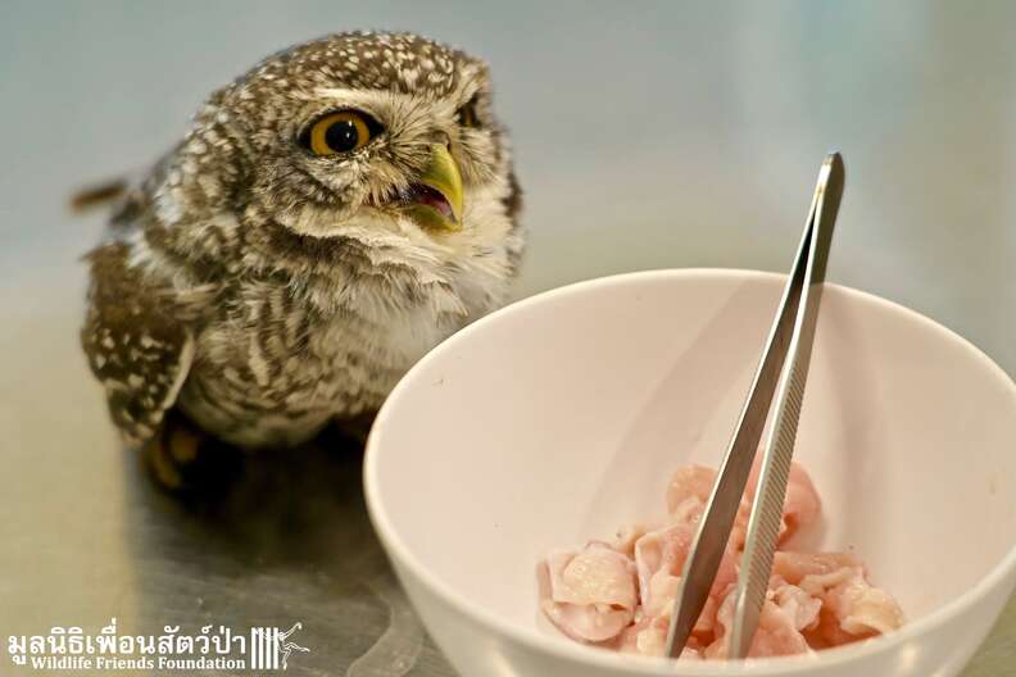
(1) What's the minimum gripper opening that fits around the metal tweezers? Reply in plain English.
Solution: About 0.5 inches across.
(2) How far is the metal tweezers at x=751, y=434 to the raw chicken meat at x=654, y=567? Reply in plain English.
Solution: Just about 1.5 inches.
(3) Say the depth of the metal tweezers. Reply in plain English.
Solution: Around 14.9 inches.
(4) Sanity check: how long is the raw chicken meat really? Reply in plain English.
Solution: 3.1 inches.
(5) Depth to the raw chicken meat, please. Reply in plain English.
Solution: Around 15.4 inches.
